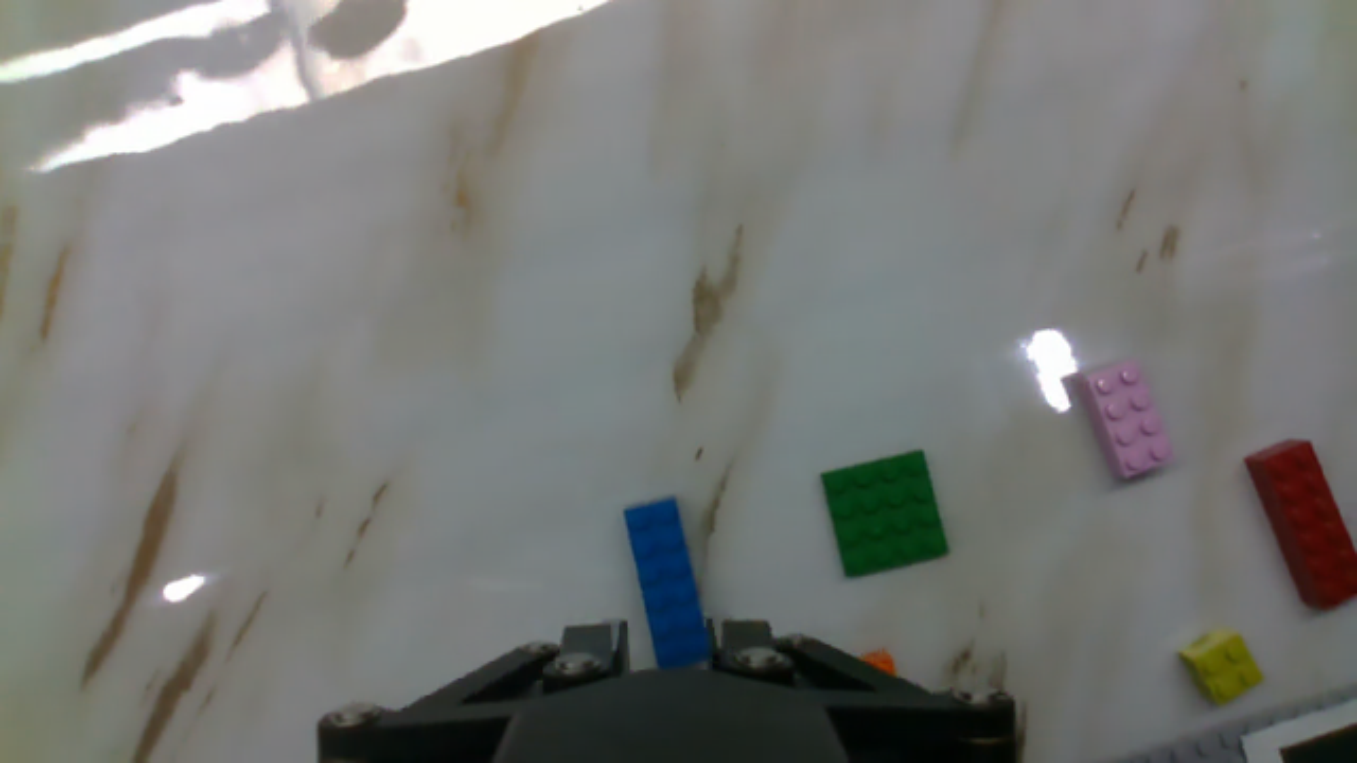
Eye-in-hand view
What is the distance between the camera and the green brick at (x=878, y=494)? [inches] 11.4 in.
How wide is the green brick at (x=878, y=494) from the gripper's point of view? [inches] 1.3 in.
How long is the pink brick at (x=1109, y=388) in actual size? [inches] 1.3 in.
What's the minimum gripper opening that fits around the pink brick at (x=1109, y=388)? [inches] 0.7 in.
